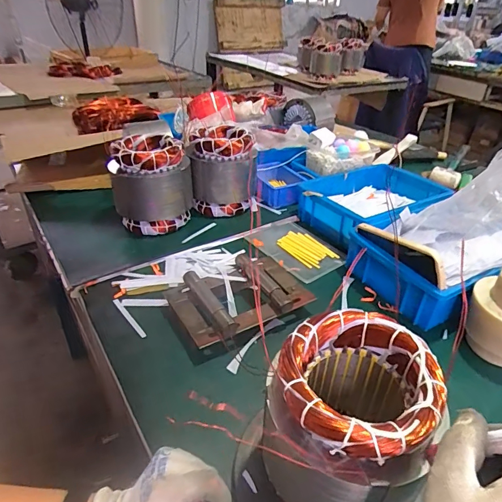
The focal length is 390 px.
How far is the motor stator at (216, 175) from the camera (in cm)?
85.1
